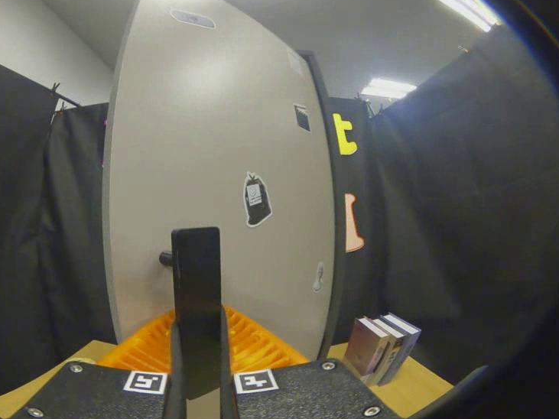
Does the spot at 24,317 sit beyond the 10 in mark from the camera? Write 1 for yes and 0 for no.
1
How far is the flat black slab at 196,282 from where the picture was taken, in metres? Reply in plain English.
From the lens, the flat black slab at 196,282 is about 0.116 m away.
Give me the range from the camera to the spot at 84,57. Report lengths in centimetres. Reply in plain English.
The spot at 84,57 is at a depth of 117.8 cm.
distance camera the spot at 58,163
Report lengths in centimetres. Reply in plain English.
The distance between the lens and the spot at 58,163 is 77.1 cm.
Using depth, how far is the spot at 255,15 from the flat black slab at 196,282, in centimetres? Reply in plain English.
A string stretched from the spot at 255,15 to the flat black slab at 196,282 would measure 205.0 cm.
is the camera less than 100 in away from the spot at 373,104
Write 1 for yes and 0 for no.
1
